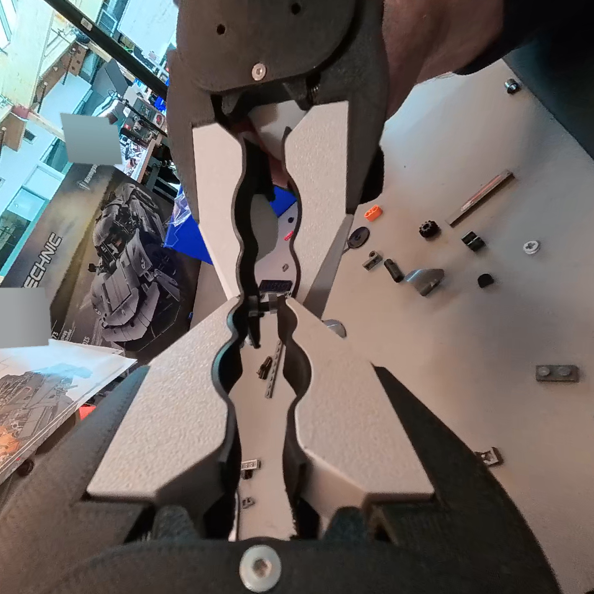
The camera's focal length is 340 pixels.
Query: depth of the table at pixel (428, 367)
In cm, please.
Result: 23.5 cm
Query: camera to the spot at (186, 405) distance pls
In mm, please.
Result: 77 mm
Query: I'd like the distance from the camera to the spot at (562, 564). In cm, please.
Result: 14.7 cm
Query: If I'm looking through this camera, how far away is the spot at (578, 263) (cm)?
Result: 20.6 cm
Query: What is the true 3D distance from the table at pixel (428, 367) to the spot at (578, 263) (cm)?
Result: 9.8 cm
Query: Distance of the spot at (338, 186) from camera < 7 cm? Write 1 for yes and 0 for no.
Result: 0
